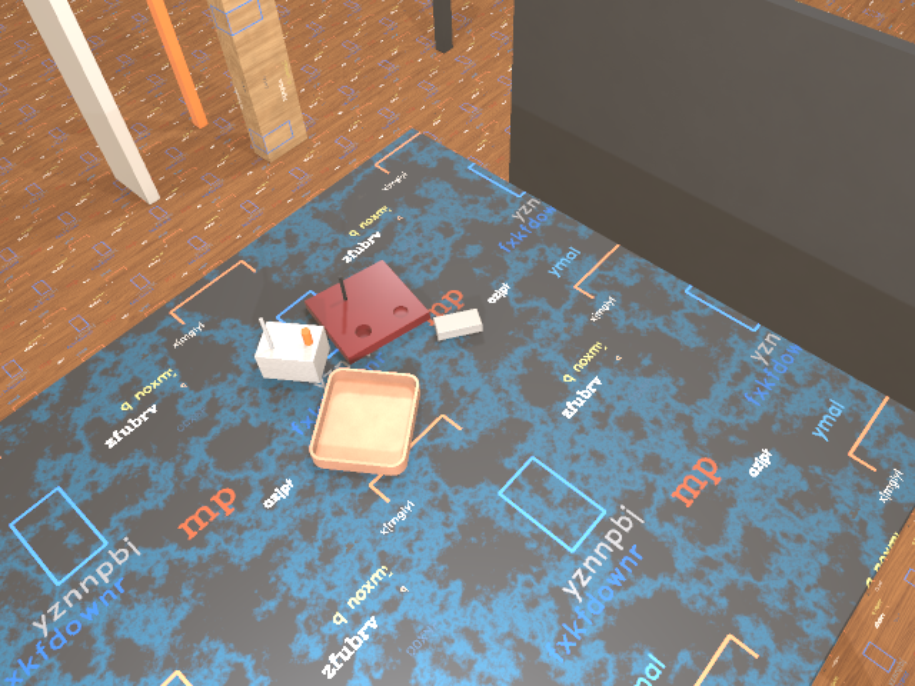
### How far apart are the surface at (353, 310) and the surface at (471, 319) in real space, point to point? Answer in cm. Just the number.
13

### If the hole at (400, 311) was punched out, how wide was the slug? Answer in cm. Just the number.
2

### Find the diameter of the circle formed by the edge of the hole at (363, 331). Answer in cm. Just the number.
2

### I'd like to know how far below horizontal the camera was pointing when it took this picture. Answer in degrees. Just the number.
54

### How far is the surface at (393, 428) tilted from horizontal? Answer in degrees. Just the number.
0

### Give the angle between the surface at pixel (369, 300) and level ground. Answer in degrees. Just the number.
0

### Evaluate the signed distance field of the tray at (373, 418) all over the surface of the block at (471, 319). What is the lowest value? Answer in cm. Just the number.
6

